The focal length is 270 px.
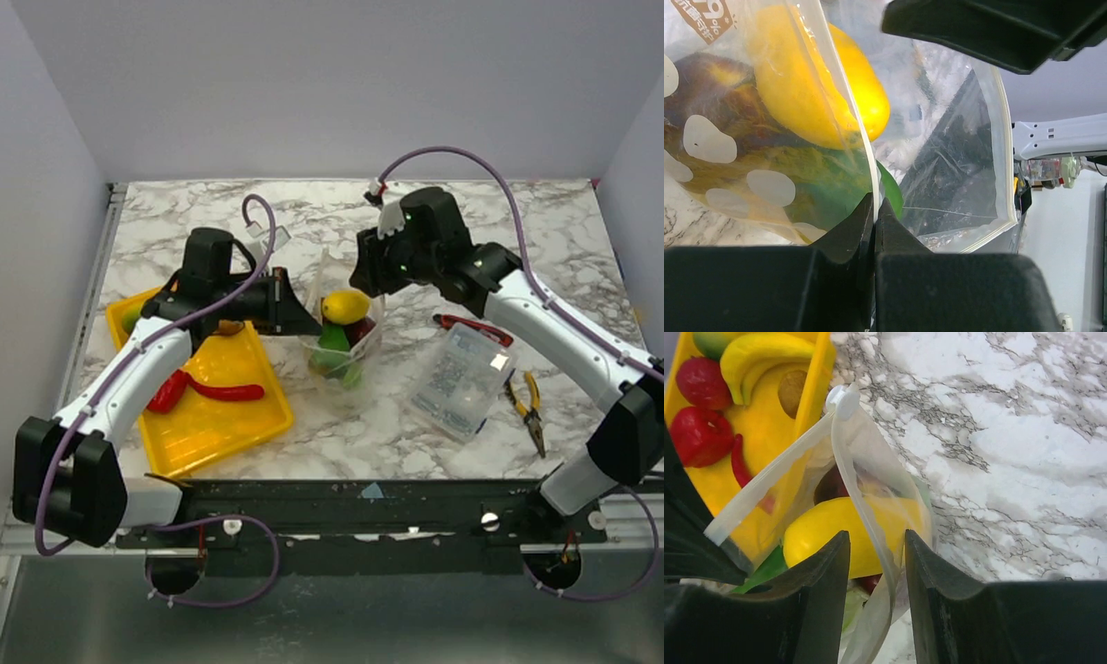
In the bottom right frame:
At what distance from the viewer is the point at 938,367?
14.69 inches

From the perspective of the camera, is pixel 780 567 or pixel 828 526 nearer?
pixel 828 526

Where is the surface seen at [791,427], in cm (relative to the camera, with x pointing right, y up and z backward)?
(-14.8, 11.2, -41.8)

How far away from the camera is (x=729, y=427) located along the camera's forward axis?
0.444 metres

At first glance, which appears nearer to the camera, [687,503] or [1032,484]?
[687,503]

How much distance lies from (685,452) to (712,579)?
1.009 feet

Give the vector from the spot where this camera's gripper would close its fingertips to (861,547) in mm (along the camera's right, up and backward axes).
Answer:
(-11, -13, -36)

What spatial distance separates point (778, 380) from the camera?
1.412 feet

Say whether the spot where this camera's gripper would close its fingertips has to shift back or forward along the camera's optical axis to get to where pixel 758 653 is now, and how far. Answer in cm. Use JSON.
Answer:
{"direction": "back", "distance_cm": 10.1}

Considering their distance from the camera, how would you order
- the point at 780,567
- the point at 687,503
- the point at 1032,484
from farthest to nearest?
the point at 1032,484
the point at 780,567
the point at 687,503

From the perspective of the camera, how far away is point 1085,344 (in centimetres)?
33.2

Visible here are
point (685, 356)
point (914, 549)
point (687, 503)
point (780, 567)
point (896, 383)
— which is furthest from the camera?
point (685, 356)

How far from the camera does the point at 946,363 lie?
371 mm

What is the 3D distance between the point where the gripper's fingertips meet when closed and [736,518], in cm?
8.8

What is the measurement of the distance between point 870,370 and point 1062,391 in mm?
258

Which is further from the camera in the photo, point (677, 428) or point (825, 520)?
point (677, 428)

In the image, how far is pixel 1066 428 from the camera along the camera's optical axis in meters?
0.329

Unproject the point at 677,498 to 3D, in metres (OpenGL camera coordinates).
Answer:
(-0.121, 0.001, -0.155)

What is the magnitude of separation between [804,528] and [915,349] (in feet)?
1.064

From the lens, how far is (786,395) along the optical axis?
0.377 metres

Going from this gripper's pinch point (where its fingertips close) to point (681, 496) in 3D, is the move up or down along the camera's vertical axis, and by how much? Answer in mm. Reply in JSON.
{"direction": "up", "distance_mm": 22}

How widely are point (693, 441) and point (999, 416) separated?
0.428 meters

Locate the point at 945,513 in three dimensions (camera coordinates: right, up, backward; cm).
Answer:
(7.6, -1.8, -35.6)

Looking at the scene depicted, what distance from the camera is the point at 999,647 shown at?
31mm

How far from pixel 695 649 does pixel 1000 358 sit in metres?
0.418

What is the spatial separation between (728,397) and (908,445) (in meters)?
0.293

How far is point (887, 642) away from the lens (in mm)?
360
